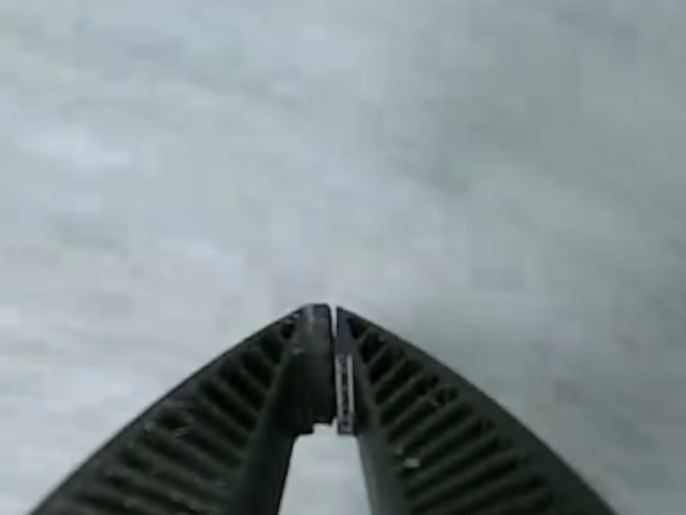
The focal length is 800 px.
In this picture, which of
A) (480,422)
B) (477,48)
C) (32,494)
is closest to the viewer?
(480,422)

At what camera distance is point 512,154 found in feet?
0.51

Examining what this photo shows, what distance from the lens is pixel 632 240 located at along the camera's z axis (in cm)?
16.0

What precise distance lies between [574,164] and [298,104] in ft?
0.18

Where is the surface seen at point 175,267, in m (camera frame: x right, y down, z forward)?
(-0.034, 0.002, 0.162)

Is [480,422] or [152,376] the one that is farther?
[152,376]

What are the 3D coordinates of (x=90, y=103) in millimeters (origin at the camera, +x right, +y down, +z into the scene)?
(-47, -29, 151)

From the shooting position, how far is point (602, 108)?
152mm

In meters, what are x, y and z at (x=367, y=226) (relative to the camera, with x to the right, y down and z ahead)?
(0.005, -0.006, 0.158)

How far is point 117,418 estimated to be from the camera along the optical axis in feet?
0.56

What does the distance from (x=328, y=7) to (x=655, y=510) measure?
130 mm

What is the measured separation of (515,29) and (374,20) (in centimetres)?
2.6

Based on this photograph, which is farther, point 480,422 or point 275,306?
point 275,306

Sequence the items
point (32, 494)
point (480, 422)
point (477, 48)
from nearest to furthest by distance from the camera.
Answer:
point (480, 422)
point (477, 48)
point (32, 494)

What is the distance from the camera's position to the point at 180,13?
144 millimetres

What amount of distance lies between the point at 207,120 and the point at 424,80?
0.138 feet

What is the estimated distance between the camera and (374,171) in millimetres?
155

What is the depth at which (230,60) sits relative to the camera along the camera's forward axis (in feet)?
0.48

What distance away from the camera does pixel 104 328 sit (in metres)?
0.17

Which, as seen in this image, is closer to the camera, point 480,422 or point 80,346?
point 480,422

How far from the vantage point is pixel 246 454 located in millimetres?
97

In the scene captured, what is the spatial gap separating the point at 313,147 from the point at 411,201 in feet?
0.07

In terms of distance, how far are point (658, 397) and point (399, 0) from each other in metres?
0.10
